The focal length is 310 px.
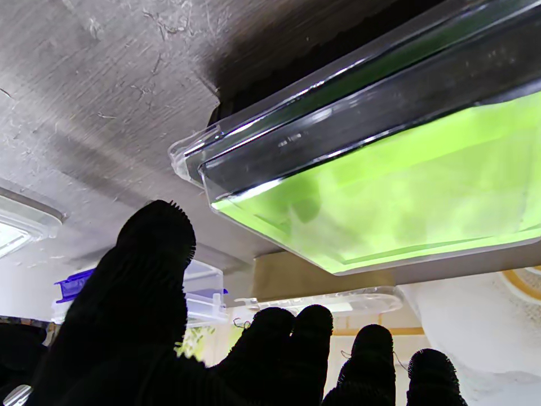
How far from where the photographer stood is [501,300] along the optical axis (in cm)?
37.0

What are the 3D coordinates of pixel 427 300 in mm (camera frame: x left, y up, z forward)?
(-218, -136, 419)

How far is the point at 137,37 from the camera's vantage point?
0.408 ft

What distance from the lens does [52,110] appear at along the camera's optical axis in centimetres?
16.1

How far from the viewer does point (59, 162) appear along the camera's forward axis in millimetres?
203

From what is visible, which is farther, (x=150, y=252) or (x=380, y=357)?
(x=380, y=357)

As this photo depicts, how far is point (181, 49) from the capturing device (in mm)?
129

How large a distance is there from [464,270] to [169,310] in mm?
414

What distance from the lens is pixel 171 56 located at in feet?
0.432

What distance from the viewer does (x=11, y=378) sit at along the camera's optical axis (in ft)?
0.665

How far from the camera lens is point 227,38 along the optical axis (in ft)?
0.406

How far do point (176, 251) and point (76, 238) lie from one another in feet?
0.998

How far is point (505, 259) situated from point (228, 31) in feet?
1.271

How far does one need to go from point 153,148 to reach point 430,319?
0.408m

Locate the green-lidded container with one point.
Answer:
(400, 185)

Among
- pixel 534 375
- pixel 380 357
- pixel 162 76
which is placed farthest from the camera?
pixel 534 375

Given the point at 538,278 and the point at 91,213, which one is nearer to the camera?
the point at 91,213

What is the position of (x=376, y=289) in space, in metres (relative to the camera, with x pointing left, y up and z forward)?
(-0.094, -0.077, 0.271)
